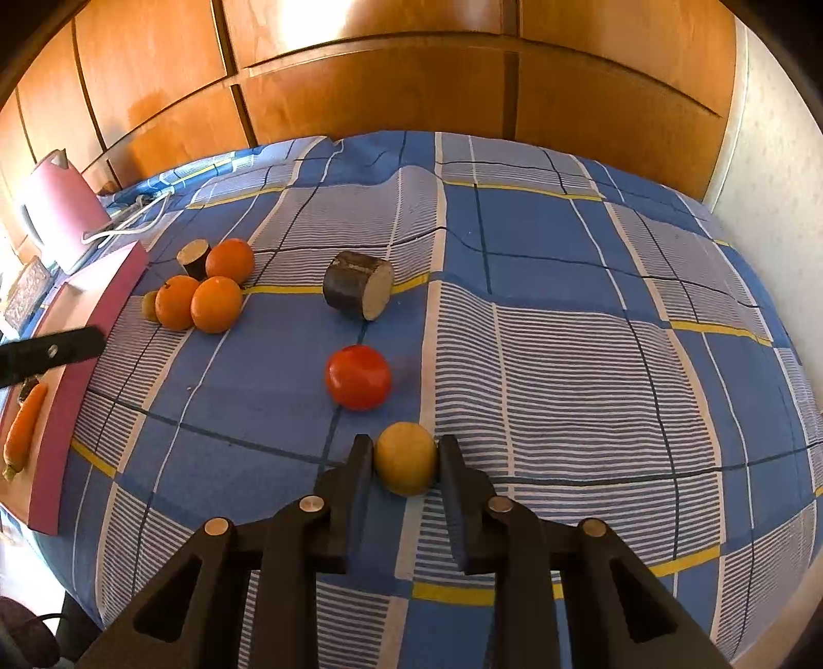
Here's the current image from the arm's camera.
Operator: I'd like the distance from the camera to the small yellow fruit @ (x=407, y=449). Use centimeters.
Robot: 11.0 cm
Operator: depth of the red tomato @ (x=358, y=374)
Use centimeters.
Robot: 13.3 cm
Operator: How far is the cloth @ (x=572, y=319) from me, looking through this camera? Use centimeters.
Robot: 17.0 cm
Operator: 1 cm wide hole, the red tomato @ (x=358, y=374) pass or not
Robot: no
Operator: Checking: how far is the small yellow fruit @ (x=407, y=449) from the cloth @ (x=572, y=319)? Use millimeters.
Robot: 129 mm
